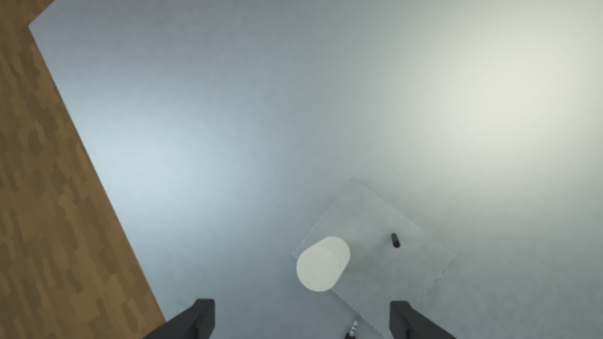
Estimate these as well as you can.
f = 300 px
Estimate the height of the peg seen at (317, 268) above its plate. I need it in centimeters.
6
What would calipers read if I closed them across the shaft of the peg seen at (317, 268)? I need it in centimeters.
3
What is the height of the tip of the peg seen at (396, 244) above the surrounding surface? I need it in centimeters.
5
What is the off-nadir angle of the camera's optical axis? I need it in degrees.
17
